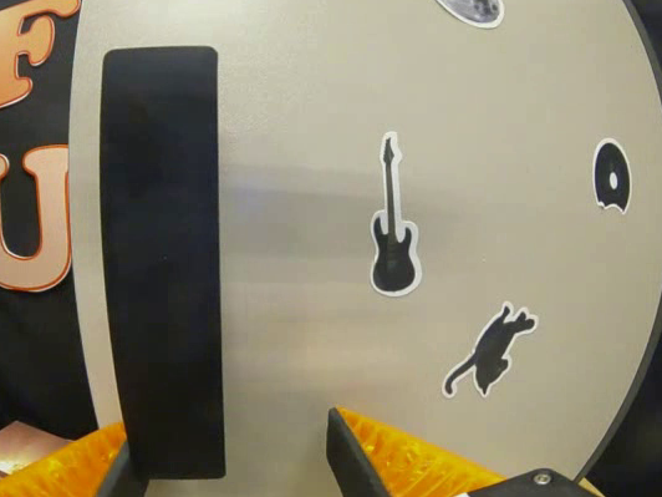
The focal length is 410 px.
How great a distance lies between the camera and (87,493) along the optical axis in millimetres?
77

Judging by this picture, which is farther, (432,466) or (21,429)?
(21,429)

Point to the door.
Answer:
[303, 157]

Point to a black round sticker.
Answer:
(611, 175)

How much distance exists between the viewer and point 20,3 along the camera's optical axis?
475 millimetres

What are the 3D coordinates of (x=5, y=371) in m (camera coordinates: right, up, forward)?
(-0.582, -0.270, 0.542)

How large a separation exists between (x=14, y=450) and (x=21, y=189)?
0.476 metres

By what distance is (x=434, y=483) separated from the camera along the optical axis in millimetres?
95

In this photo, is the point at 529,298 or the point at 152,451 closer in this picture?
the point at 152,451

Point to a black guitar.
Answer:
(395, 221)

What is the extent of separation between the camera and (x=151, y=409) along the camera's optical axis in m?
0.104

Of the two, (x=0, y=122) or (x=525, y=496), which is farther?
(x=0, y=122)

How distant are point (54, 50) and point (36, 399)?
2.402 feet

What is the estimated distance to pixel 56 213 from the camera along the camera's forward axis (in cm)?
53.0

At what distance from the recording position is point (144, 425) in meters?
0.104

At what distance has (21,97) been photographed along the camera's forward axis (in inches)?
19.65

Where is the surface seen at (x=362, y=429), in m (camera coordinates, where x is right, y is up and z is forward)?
(0.015, -0.073, 0.134)

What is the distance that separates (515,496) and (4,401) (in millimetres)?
859

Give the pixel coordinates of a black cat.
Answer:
(488, 351)

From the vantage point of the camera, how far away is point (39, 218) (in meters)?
0.526

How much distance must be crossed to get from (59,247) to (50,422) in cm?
39.6
